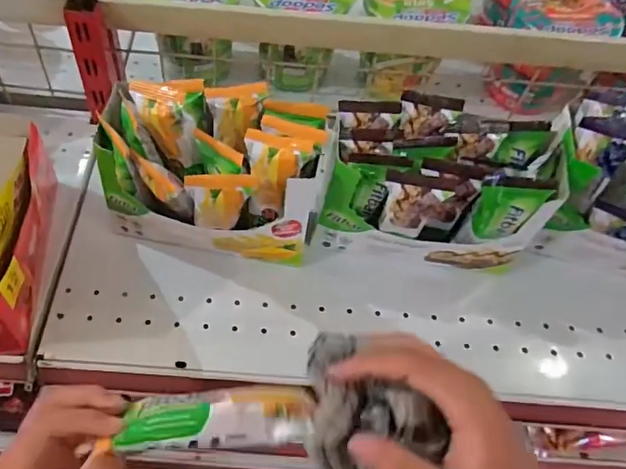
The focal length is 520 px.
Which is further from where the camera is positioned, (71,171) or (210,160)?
(71,171)

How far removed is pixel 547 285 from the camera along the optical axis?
0.507m

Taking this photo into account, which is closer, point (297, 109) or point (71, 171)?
point (297, 109)

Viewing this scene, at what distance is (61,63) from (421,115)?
0.438m

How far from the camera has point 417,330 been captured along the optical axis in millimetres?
466

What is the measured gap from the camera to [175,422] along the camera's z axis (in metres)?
0.301

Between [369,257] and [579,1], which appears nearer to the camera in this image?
[369,257]

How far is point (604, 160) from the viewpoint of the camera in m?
0.443

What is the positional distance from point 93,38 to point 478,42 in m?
0.373

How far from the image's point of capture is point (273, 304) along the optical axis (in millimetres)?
459

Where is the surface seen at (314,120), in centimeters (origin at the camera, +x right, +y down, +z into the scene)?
(-0.1, -9.2, 42.3)

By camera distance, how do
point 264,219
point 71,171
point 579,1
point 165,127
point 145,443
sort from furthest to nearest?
point 579,1, point 71,171, point 264,219, point 165,127, point 145,443

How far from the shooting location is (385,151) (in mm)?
412

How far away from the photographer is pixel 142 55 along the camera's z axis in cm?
63.1

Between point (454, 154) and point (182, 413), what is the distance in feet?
0.933

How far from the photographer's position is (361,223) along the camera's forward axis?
1.460 ft

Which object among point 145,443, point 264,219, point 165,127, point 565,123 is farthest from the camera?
point 565,123

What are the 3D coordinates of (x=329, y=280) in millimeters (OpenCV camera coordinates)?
(12, 42, 476)

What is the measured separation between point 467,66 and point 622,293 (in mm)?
305

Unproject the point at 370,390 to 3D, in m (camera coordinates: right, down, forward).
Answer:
(0.032, 0.093, 0.313)

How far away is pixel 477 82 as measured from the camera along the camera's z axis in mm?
648

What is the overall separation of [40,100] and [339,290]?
0.410m

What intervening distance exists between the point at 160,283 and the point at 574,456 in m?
0.511
